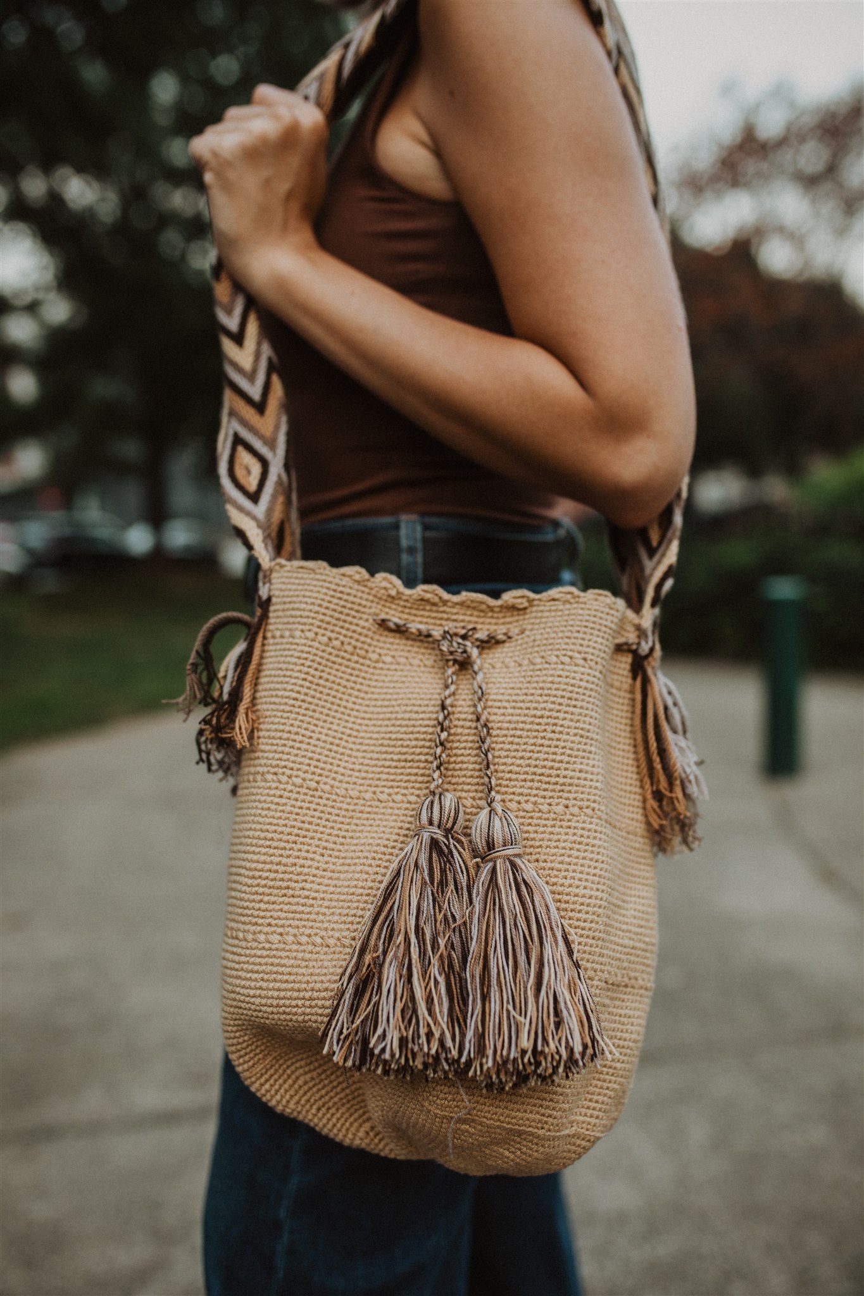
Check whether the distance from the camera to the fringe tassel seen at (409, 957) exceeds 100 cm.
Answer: No.
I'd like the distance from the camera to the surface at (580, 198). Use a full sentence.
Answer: The picture puts the surface at (580, 198) at a depth of 70.7 cm.
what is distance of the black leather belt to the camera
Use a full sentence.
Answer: The black leather belt has a depth from the camera of 78.6 cm.
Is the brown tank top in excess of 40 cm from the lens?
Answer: Yes.
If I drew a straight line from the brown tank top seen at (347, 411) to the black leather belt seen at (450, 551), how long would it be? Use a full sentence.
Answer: The brown tank top seen at (347, 411) and the black leather belt seen at (450, 551) sit about 9.8 cm from each other.
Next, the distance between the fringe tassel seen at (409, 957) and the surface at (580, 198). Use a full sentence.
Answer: Going straight from the fringe tassel seen at (409, 957) to the surface at (580, 198) covers 36.9 cm.
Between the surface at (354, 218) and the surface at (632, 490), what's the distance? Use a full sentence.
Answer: The vector from the surface at (354, 218) to the surface at (632, 490) has a length of 21.5 cm.
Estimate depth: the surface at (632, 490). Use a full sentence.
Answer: The distance between the lens and the surface at (632, 490) is 74.2 cm.
